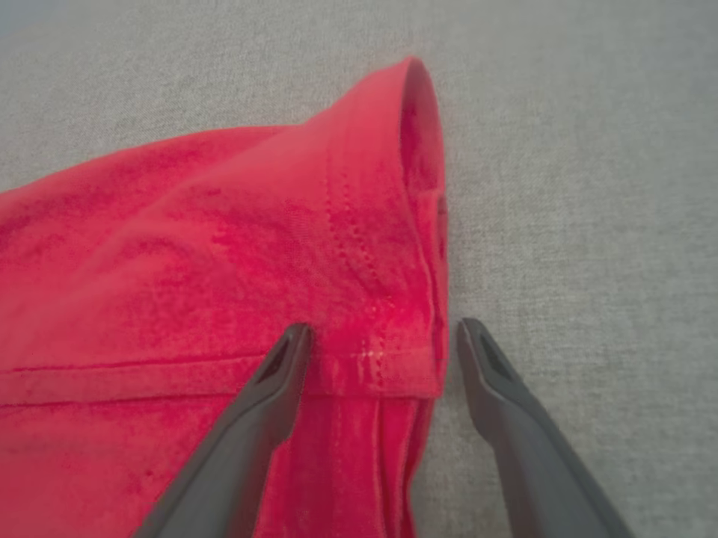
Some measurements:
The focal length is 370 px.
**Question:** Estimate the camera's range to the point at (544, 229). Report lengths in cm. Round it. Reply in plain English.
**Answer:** Maybe 10 cm.

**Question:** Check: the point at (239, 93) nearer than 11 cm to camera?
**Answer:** Nope

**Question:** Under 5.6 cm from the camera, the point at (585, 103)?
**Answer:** Nope

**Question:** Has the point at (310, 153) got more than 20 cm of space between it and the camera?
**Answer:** Nope

